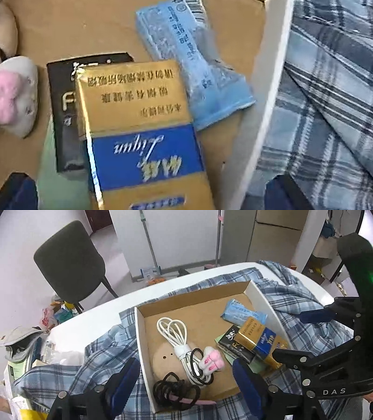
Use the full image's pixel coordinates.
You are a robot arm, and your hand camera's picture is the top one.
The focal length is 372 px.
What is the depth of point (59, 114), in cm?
19.3
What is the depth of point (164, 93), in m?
0.182
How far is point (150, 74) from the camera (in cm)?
18.4
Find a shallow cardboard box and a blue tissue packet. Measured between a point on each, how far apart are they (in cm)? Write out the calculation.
Shallow cardboard box: pixel (269, 70), depth ≈ 19.6 cm
Blue tissue packet: pixel (191, 46), depth ≈ 19.9 cm
Difference across the image ≈ 4.6 cm
Depth difference = 19.9 - 19.6 = 0.3 cm
Straight-line distance = sqrt(difference across the image^2 + depth difference^2) = sqrt(4.6^2 + 0.3^2) = 4.6 cm
